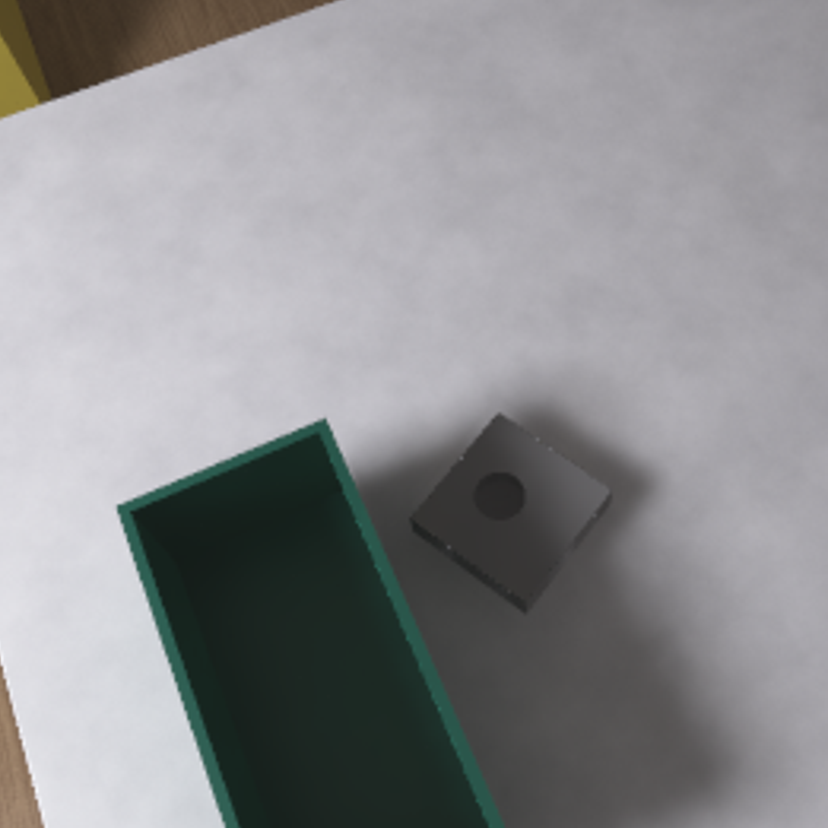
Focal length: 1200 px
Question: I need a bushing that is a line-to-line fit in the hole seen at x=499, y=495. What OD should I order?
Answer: Approx. 0.04 m

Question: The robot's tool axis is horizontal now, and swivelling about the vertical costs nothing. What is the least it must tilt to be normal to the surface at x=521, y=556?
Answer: Approx. 90°

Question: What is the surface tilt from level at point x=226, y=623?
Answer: Approx. 0°

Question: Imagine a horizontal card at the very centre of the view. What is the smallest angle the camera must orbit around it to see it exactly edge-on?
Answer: Approx. 65°

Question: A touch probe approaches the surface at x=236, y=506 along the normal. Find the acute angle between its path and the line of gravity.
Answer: Approx. 90°

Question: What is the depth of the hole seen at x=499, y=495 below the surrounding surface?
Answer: Approx. 0.02 m

